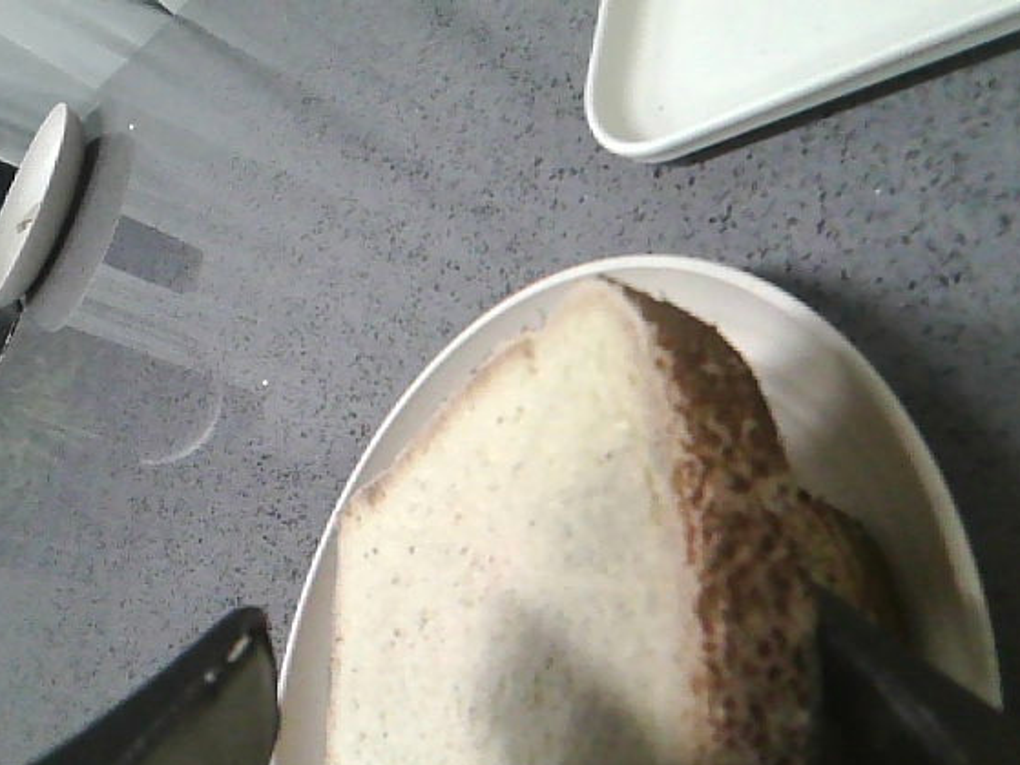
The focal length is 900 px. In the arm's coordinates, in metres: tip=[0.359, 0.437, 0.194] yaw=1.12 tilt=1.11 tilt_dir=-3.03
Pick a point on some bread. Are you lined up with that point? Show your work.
Bread: pixel (575, 676)
Going straight down, the gripper lands at: (537, 663)
Error right in the image ≈ 0.009 m
Error up in the image ≈ -0.003 m
Image right, in the arm's axes = (cos(yaw), sin(yaw)) = (cos(1.12), sin(1.12)) = (0.436, 0.900)
Image up, in the arm's axes = (-sin(yaw), cos(yaw)) = (-0.900, 0.436)
Move = error right * image right + error up * image up = 0.009 * (0.436, 0.900) + (-0.003) * (-0.900, 0.436) = (0.007, 0.007) m
Target = tip + move = (0.359, 0.437) + (0.007, 0.007) = (0.366, 0.444) m
Length of the move = sqrt(0.007^2 + 0.007^2) = 0.010 m
Lined up (within 0.02 m)? 0.010 < 0.02, so yes
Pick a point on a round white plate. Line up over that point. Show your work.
Round white plate: pixel (858, 451)
Going straight down, the gripper lands at: (537, 663)
Error right in the image ≈ 0.021 m
Error up in the image ≈ 0.042 m
Image right, in the arm's axes = (cos(yaw), sin(yaw)) = (cos(1.12), sin(1.12)) = (0.436, 0.900)
Image up, in the arm's axes = (-sin(yaw), cos(yaw)) = (-0.900, 0.436)
Move = error right * image right + error up * image up = 0.021 * (0.436, 0.900) + 0.042 * (-0.900, 0.436) = (-0.029, 0.037) m
Target = tip + move = (0.359, 0.437) + (-0.029, 0.037) = (0.330, 0.474) m
Length of the move = sqrt((-0.029)^2 + 0.037^2) = 0.047 m
Lined up before the move (within 0.02 m)? 0.047 >= 0.02, so no
